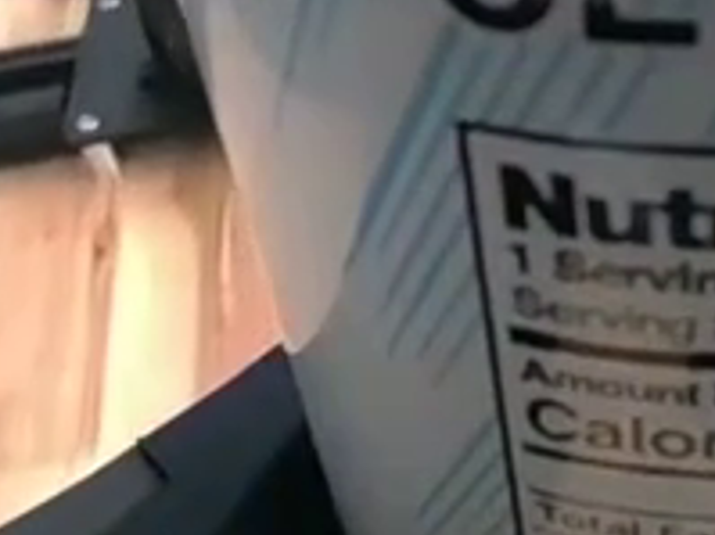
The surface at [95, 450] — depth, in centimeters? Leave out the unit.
43

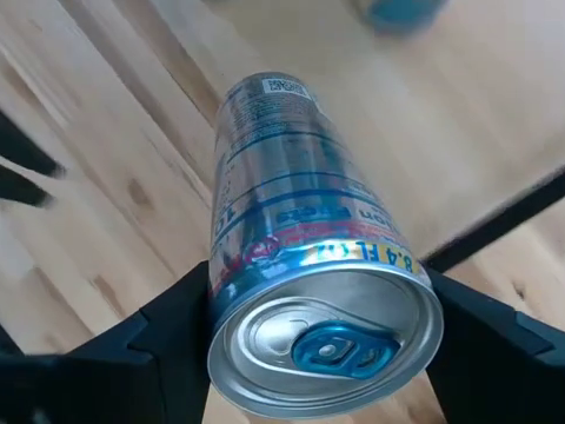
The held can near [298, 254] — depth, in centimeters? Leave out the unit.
7

